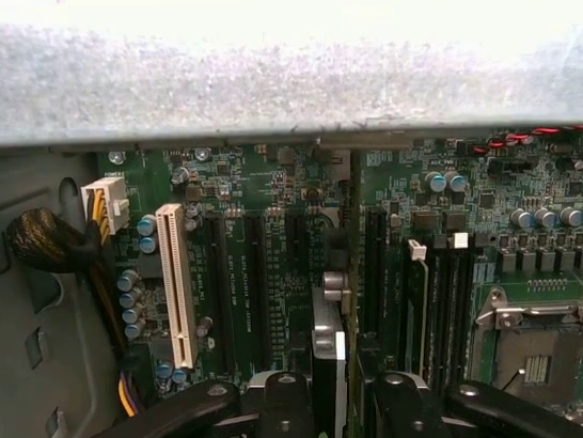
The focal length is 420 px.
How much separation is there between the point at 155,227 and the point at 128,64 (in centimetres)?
16.7

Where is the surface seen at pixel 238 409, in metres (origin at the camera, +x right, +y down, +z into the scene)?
(-0.012, 0.044, 0.096)

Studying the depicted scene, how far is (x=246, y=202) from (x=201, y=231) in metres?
0.027

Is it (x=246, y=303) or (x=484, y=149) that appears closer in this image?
(x=484, y=149)

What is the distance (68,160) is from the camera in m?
0.196

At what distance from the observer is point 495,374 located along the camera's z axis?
9.33 inches

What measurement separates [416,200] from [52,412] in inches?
7.50

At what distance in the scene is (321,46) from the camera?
0.052 meters

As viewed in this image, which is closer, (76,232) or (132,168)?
(76,232)

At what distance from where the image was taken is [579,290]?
22.4 centimetres

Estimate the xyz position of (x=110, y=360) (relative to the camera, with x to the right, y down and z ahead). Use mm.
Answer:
(-98, 77, 230)

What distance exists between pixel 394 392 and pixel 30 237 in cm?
12.9

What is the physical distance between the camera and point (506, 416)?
0.284ft

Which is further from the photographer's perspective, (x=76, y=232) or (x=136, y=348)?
(x=136, y=348)

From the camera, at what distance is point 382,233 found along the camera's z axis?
212mm

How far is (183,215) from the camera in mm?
211

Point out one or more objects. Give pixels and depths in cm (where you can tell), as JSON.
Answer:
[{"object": "gpu", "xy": [329, 356]}, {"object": "motherboard", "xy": [265, 266], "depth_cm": 22.0}]

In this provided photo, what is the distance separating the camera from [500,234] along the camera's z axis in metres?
0.216
